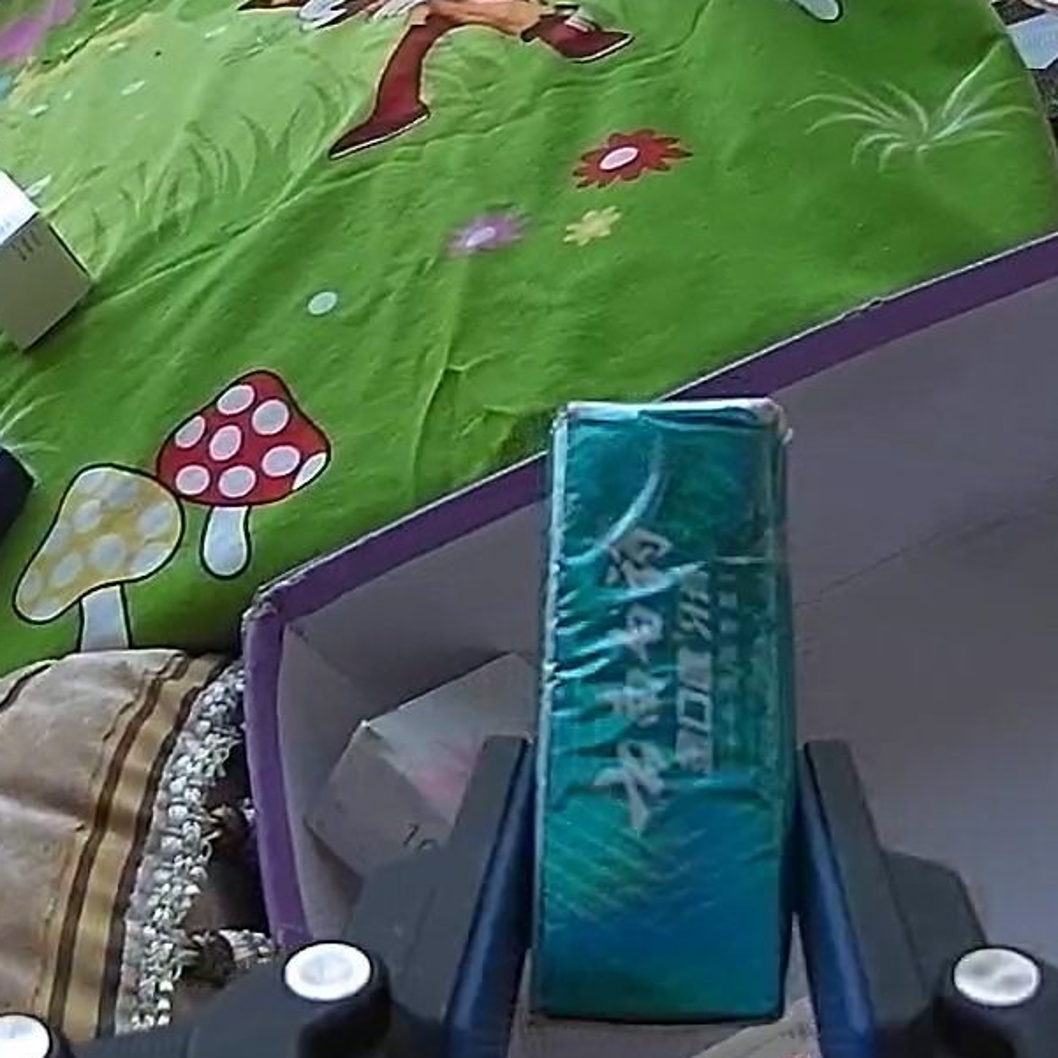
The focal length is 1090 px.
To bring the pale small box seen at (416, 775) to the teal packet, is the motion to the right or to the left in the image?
right
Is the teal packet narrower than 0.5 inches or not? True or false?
False.
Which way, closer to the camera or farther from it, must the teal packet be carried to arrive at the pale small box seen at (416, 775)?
farther
